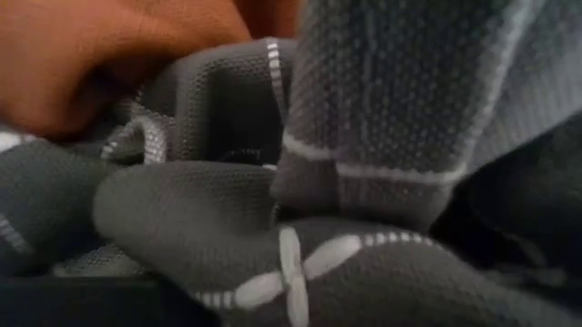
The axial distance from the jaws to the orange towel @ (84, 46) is 11 millimetres.
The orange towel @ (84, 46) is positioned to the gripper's left.
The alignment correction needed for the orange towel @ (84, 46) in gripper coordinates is 83 millimetres left and 58 millimetres up.
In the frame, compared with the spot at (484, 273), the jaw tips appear higher.
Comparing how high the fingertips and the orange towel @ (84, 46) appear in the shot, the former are lower.
